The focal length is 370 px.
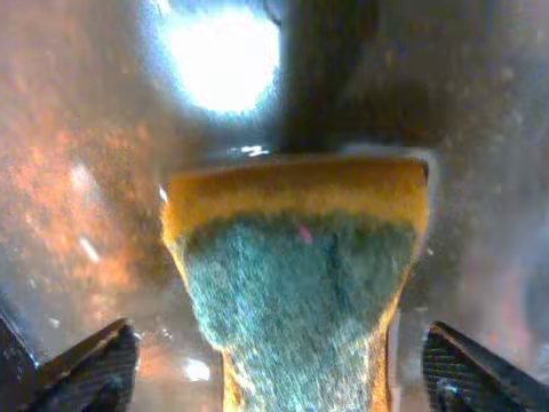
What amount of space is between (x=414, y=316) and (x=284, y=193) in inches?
2.38

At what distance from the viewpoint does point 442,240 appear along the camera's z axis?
9.4cm

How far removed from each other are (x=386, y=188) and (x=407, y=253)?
16 millimetres

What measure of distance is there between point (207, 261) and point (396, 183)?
43 mm

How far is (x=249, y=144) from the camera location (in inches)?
3.37

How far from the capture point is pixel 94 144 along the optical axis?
88 millimetres

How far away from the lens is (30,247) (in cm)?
10.5

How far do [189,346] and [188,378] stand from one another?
0.017 metres

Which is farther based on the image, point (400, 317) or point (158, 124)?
point (400, 317)

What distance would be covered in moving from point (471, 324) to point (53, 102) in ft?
0.408

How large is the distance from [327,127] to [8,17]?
0.230 ft

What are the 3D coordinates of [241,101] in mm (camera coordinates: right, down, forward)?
(-7, -23, 81)

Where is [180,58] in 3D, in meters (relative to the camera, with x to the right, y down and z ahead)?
(-0.020, -0.031, 0.077)

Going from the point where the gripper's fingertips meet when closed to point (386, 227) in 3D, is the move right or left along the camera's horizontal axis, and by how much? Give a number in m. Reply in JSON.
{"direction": "right", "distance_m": 0.022}

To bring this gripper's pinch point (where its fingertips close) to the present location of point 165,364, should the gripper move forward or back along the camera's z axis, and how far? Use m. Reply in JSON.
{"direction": "forward", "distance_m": 0.031}

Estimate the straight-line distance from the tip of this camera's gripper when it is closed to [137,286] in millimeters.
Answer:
45

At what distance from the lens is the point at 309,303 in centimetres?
8.1

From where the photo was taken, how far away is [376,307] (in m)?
0.081

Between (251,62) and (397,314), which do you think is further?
(397,314)

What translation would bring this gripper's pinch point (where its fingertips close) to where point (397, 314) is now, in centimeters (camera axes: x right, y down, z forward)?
(3.5, -0.3, 1.2)

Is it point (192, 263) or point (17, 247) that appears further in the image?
point (17, 247)

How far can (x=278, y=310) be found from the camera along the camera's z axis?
8.2cm

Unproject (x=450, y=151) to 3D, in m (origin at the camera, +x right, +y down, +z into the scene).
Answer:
(0.039, -0.012, 0.082)

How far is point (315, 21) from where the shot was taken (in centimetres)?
7.2

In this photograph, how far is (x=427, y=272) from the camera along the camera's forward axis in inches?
3.90
